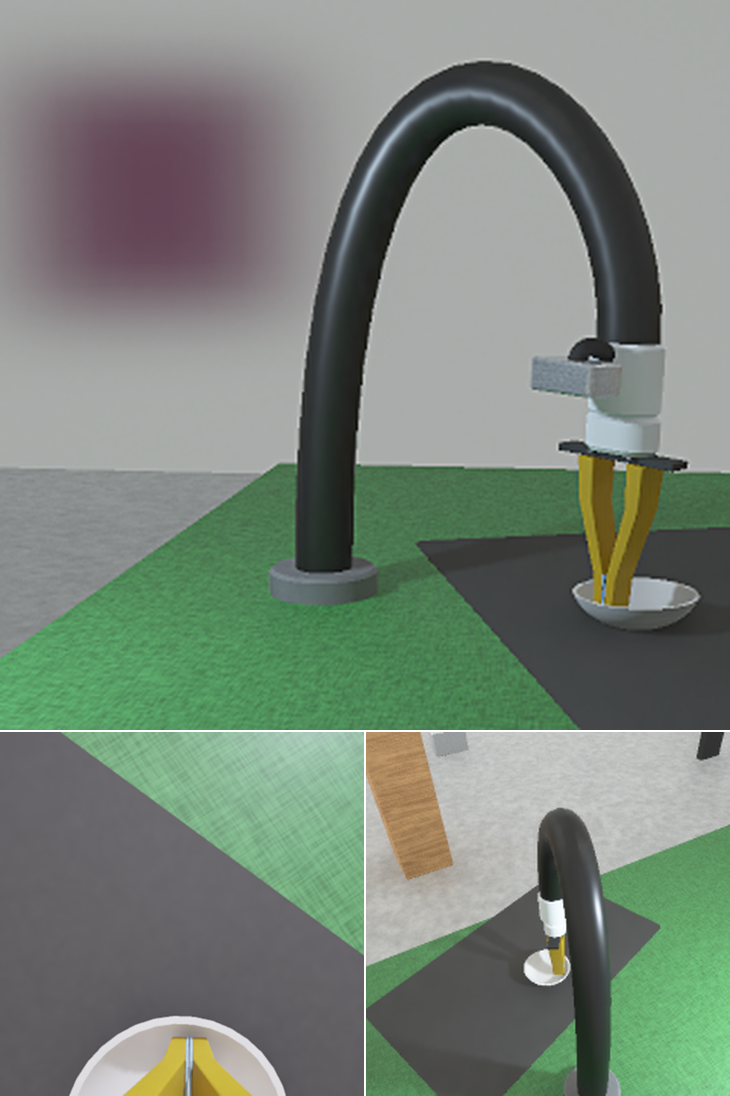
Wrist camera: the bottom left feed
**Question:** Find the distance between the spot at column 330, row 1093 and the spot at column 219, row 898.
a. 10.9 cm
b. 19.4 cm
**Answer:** a

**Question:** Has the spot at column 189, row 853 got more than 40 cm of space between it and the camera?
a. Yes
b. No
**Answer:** b

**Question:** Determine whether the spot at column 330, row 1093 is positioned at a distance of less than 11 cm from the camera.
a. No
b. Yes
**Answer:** a

